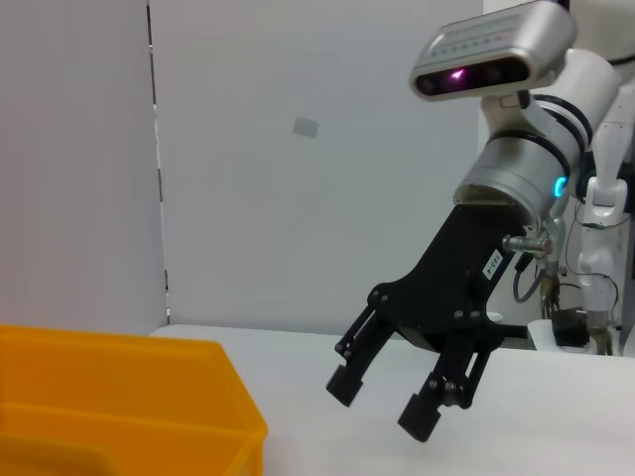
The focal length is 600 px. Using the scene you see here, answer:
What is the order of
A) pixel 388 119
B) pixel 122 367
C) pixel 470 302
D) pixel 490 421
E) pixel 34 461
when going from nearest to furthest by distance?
pixel 34 461, pixel 470 302, pixel 122 367, pixel 490 421, pixel 388 119

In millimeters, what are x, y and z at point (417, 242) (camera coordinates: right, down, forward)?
(130, 2, 734)

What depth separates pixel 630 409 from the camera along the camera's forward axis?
0.565 meters

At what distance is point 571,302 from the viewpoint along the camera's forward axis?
2429mm

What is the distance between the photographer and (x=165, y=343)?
1.401 feet

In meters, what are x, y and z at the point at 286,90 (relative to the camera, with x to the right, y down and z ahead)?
(-0.029, -0.183, 0.735)

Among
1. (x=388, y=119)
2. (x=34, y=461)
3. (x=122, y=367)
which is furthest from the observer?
(x=388, y=119)

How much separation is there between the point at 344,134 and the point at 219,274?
0.249m

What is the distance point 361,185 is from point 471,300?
1.250 ft

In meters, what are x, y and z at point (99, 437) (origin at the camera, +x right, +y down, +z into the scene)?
(-0.153, 0.143, 0.443)

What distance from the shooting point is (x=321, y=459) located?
49.3 cm

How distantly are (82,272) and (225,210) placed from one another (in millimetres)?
206

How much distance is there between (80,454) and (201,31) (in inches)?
22.84

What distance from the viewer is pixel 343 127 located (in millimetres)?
727

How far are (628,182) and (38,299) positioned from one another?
1.763 metres

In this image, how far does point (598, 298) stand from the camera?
5.786ft

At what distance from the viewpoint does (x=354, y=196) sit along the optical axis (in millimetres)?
741

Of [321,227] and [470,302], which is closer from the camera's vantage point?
[470,302]

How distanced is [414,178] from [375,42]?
0.540ft

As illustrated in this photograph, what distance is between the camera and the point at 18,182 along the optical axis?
54.4 centimetres

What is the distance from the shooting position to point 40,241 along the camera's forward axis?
1.882 feet

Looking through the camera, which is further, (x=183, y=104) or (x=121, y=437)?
(x=183, y=104)

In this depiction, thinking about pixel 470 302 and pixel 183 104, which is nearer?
pixel 470 302
